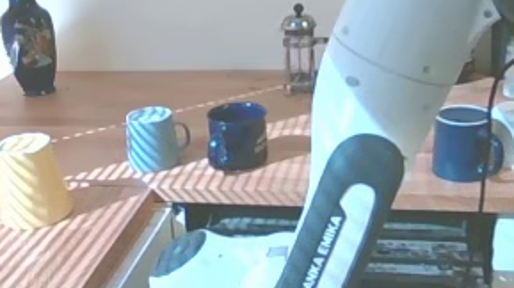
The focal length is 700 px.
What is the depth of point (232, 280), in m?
0.686
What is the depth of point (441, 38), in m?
0.530
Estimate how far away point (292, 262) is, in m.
0.571
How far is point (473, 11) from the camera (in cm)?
53.0
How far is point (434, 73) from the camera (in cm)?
54.4
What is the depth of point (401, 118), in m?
0.555
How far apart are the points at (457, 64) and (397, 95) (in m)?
0.053
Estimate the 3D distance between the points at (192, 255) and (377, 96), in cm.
23.8
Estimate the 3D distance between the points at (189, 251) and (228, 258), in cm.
3.8
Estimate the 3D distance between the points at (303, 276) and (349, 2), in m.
0.224
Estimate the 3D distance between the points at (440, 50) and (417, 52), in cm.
1.8
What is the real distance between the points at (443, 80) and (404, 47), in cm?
5.6
